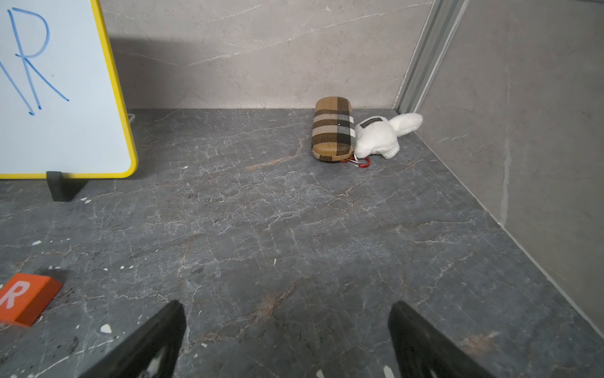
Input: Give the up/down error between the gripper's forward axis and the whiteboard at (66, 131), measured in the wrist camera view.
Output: up 4cm
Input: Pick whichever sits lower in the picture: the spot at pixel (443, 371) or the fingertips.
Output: the spot at pixel (443, 371)
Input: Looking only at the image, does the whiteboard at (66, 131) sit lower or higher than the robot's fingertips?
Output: higher
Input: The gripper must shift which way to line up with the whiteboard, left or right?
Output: left
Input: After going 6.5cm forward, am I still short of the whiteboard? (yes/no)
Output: yes
